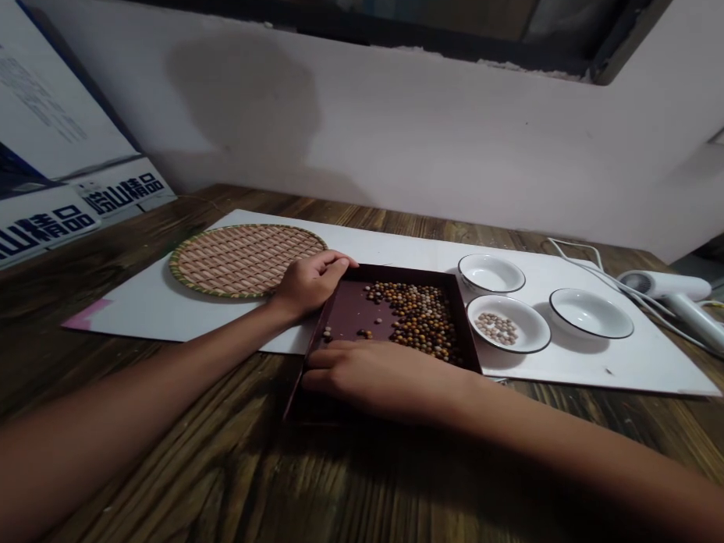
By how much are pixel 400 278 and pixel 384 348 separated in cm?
20.4

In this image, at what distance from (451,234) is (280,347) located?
0.47 meters

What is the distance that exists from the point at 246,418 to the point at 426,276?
12.47 inches

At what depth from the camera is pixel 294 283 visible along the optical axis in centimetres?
30.4

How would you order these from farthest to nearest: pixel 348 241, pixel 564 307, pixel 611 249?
1. pixel 611 249
2. pixel 348 241
3. pixel 564 307

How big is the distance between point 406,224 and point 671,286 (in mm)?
543

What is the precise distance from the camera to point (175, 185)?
2.345 ft

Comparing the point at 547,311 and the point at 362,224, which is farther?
the point at 362,224

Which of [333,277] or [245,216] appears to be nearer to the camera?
[333,277]

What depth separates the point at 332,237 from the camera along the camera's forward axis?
0.51 meters

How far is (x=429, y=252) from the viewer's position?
486mm

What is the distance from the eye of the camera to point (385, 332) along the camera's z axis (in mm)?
321

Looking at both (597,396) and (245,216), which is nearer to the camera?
(597,396)

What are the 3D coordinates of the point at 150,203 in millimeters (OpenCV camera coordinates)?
(-497, -215, 672)

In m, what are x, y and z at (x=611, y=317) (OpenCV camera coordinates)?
(0.371, 0.092, 0.312)

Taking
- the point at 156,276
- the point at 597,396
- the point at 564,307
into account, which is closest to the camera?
the point at 597,396

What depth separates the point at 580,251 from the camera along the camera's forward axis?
1.806 ft

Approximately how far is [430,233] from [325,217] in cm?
24.9

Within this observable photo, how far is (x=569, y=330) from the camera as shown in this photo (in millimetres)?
324

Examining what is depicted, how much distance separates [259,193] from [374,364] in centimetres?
64.7

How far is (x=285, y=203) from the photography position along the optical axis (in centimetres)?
62.6

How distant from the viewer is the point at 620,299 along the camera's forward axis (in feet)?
1.23

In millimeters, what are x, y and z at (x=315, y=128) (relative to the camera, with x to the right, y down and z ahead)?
(-94, -396, 531)
